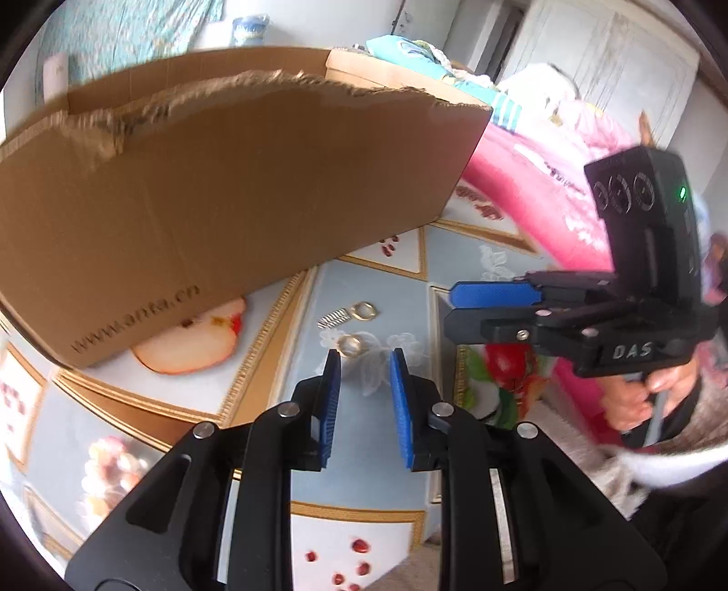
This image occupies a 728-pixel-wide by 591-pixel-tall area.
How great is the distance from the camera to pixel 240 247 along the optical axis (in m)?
0.117

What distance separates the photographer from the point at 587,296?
0.462 ft

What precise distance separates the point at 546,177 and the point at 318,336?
1.481 feet

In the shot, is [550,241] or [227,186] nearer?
[227,186]

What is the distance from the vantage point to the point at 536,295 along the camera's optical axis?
0.154 meters

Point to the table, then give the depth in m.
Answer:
[364,454], 0.109 m

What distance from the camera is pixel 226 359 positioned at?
120 mm

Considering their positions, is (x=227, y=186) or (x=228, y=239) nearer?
(x=227, y=186)

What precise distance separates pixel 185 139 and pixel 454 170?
182 millimetres

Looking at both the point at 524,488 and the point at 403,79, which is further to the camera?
the point at 403,79

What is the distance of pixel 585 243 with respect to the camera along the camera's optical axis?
0.285 m

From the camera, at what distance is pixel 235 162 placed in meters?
0.083

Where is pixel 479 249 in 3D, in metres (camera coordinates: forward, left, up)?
(0.233, -0.102, 0.036)

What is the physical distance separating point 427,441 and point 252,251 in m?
0.109

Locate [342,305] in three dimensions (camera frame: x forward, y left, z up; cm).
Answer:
(15.9, 1.3, -0.9)

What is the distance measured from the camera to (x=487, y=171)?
0.350m

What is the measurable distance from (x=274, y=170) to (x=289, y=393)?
97 millimetres

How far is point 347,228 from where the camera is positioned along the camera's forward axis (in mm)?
163

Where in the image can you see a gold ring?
(350, 343)
